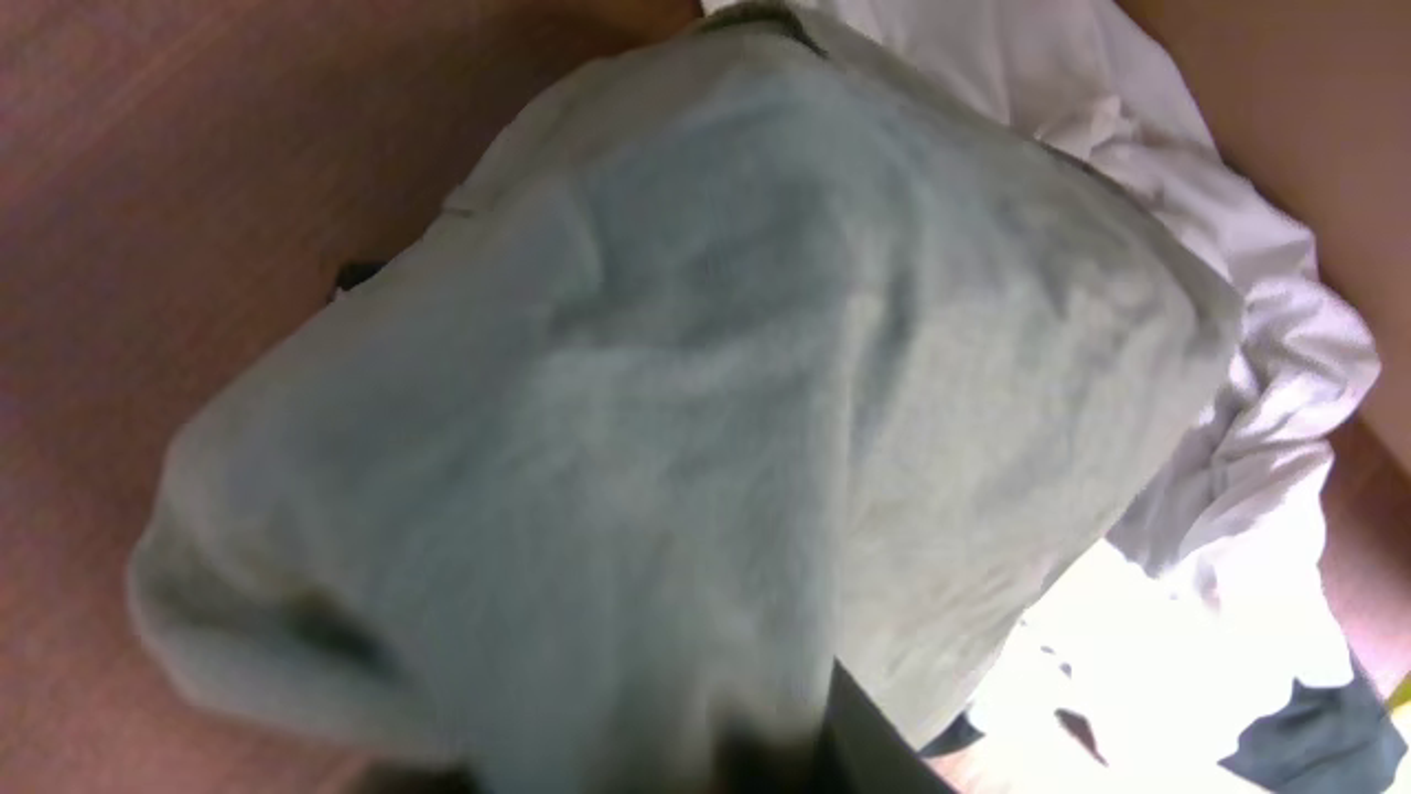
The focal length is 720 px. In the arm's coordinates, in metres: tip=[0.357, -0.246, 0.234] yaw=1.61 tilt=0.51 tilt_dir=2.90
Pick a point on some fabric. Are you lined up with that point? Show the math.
Fabric: at (1187, 636)
Going straight down, the gripper lands at: (620, 499)
Offset right in the picture ~ 0.277 m
Offset up in the picture ~ -0.066 m
Picture right, in the arm's axes = (cos(yaw), sin(yaw)) = (cos(1.61), sin(1.61)) = (-0.039, 0.999)
Picture up, in the arm's axes = (-sin(yaw), cos(yaw)) = (-0.999, -0.039)
Move = offset right * picture right + offset up * picture up = 0.277 * (-0.039, 0.999) + (-0.066) * (-0.999, -0.039) = (0.055, 0.279) m
New position = tip + move = (0.357, -0.246) + (0.055, 0.279) = (0.412, 0.033) m
Length of the move = sqrt(0.055**2 + 0.279**2) = 0.284 m
Lined up (within 0.02 m)? 0.284 >= 0.02, so no
